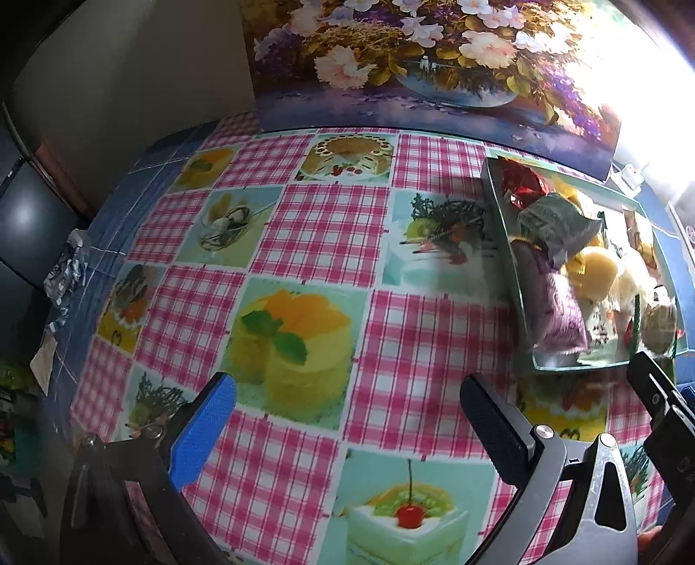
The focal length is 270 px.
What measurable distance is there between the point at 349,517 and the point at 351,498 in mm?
16

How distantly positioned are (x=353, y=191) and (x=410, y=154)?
0.098m

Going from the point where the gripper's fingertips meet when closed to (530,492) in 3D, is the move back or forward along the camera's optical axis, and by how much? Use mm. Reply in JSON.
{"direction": "back", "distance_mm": 90}

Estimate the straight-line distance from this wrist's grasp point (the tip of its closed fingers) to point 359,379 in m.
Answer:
0.067

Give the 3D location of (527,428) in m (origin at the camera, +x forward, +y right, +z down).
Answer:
(0.063, 0.057, 0.041)

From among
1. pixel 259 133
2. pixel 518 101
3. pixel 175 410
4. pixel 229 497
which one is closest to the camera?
pixel 229 497

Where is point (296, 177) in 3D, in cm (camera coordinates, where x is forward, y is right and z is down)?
(29.9, -6.1, -14.8)

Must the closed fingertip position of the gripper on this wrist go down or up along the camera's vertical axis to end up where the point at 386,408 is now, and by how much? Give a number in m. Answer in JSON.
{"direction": "down", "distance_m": 0.044}

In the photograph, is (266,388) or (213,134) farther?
(213,134)

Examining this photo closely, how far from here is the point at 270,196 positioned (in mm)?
292

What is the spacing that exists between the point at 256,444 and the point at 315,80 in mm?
445

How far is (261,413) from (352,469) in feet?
0.269

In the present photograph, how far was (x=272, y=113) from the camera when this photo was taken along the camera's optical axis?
0.344 meters

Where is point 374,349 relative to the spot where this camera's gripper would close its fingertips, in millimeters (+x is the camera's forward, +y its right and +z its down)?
(69, 22, 4)

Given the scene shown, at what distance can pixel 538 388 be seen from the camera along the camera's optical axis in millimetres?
164

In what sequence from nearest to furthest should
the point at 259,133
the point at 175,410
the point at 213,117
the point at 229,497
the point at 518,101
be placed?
the point at 229,497 → the point at 175,410 → the point at 518,101 → the point at 259,133 → the point at 213,117

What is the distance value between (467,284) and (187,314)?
269mm

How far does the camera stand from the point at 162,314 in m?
0.243

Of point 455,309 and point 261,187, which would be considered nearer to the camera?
point 455,309

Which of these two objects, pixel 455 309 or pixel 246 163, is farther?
pixel 246 163

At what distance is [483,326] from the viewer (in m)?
0.194

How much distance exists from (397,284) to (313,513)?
0.196 meters

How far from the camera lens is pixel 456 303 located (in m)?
0.206

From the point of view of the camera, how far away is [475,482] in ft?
0.467

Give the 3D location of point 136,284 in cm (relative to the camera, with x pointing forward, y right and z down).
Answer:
(27.2, -27.8, -1.8)

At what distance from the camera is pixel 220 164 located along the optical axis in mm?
352

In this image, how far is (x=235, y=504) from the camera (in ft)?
0.500
